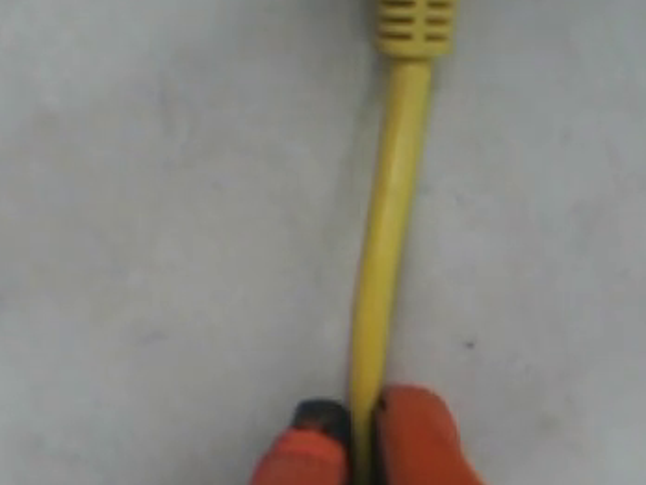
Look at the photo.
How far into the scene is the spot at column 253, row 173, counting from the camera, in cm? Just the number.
12.7
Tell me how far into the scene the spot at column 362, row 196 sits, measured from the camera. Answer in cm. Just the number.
12.9
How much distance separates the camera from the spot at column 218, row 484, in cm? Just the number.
13.6
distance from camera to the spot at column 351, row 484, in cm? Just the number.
10.4
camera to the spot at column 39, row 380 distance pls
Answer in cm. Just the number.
12.9
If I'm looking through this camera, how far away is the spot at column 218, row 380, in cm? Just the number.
13.2
